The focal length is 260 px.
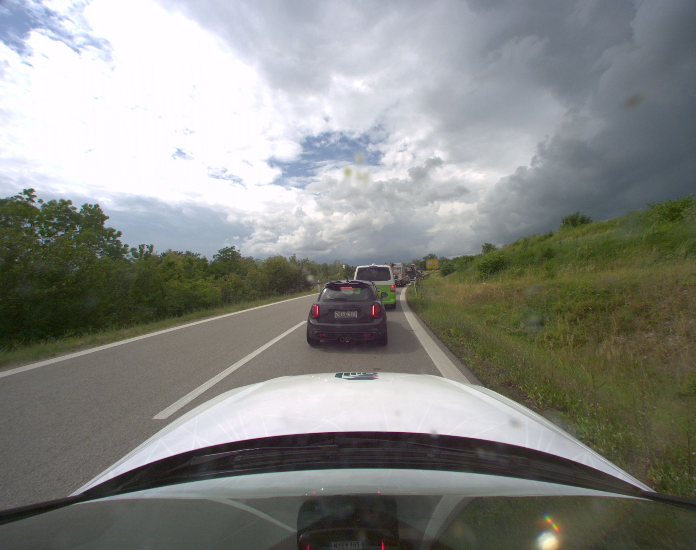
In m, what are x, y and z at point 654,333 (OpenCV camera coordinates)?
(6.17, 1.21, 5.32)

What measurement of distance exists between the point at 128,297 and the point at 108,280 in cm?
204

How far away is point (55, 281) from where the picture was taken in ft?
30.5

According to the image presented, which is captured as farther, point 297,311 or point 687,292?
point 297,311

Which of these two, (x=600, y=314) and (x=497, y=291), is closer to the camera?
(x=600, y=314)

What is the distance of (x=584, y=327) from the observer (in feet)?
21.6

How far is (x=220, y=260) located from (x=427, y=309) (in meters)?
73.3

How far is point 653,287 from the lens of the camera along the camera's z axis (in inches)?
249

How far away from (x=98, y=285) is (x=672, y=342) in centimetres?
1844

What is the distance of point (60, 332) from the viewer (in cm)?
975

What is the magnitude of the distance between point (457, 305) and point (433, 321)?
19.2ft

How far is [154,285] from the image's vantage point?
1551 centimetres

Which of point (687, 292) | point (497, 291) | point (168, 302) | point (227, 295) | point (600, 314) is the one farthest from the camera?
point (227, 295)

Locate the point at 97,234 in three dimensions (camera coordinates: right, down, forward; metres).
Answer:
(-15.69, -2.39, 15.99)

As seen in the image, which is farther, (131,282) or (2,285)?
(131,282)

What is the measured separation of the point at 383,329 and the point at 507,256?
22.3 metres

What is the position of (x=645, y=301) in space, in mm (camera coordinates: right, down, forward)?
(6870, 657, 6107)

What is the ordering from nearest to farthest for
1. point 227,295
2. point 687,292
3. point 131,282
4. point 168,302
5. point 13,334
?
point 687,292, point 13,334, point 168,302, point 131,282, point 227,295

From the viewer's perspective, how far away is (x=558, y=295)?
8.45 m

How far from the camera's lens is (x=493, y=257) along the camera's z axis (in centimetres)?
2304

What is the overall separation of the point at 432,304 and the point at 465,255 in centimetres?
5413

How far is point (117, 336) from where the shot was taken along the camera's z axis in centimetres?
674

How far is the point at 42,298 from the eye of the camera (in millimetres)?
8852
